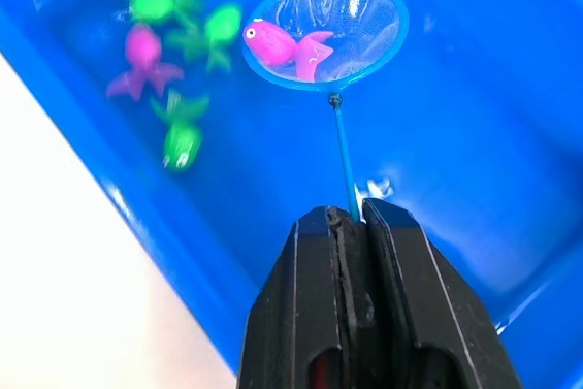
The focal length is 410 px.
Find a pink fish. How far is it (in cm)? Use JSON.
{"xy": [273, 46], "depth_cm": 18.0}
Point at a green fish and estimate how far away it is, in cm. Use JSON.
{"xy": [184, 137], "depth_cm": 18.6}
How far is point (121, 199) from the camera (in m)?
0.124
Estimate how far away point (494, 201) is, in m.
0.189
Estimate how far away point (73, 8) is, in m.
0.205
